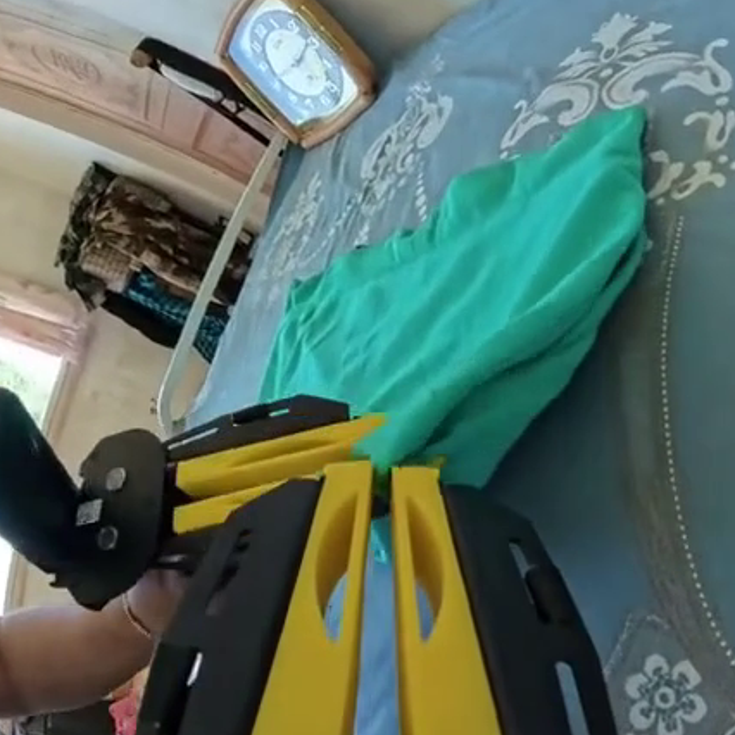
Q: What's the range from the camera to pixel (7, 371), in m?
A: 3.016 m
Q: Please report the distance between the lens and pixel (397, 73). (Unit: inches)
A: 37.6 in
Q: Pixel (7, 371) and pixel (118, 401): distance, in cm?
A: 89.6 cm
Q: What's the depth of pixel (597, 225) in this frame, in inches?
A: 12.7 in
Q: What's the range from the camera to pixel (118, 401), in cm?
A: 328.7 cm
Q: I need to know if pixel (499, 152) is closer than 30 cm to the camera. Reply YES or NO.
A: NO
